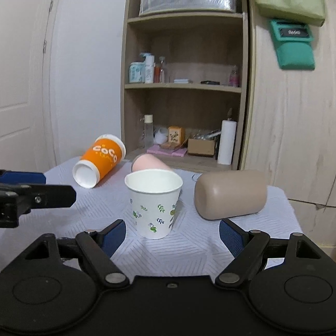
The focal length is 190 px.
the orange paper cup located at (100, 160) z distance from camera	375 mm
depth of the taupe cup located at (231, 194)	264 mm
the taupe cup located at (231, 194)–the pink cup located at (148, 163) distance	161 mm
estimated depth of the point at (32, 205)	103 mm
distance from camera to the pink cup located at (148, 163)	354 mm
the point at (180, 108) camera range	938 mm
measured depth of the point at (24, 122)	1023 mm
